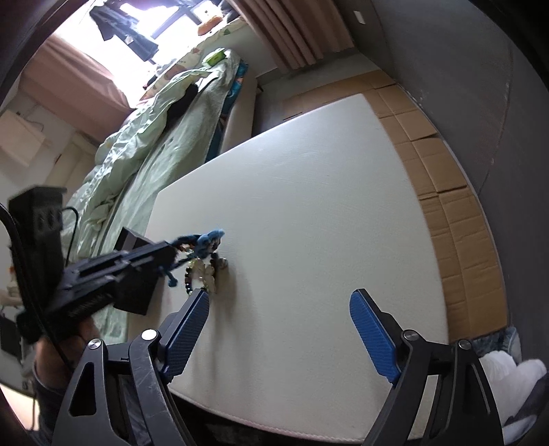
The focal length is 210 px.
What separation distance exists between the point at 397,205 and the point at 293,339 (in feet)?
0.441

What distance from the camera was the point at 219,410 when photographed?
0.486ft

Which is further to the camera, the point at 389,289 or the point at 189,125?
the point at 189,125

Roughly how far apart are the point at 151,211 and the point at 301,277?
0.396 meters

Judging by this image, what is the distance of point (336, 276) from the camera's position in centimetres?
15.6

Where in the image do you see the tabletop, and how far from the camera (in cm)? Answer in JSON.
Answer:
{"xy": [308, 223], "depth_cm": 18.8}

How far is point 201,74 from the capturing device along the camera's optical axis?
634mm

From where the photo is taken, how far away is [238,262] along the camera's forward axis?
213mm

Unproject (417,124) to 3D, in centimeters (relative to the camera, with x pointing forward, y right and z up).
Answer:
(61.8, 55.8, 44.3)

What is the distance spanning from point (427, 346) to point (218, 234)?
0.200m

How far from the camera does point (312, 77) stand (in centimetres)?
112.4

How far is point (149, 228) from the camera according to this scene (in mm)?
368

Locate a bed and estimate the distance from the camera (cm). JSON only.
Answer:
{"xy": [154, 130], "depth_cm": 62.5}

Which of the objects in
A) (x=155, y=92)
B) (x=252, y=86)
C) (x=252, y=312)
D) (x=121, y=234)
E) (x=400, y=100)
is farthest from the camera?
(x=155, y=92)

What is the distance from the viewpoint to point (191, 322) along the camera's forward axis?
88mm

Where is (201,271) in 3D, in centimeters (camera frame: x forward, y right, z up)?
(21.5, -8.1, -3.8)

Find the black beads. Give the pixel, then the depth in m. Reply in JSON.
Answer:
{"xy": [188, 274], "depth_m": 0.244}

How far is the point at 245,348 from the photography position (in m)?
0.169

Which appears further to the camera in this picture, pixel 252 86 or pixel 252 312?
pixel 252 86

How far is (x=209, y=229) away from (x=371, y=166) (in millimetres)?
203
